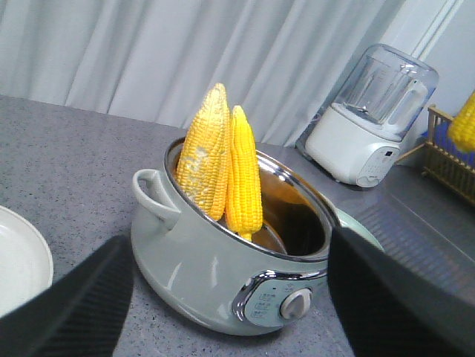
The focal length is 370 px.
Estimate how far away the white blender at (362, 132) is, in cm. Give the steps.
Physical span ≈ 35.3 cm
Endpoints: (333, 176), (412, 57)
Apparent span = √((412 - 333)² + (176 - 57)²) = 143 px
Depth = focal length · physical span / apparent span = 370 · 35.3 / 143 = 91.3 cm
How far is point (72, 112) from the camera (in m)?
0.70
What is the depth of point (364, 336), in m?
0.10
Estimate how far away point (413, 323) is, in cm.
7.2
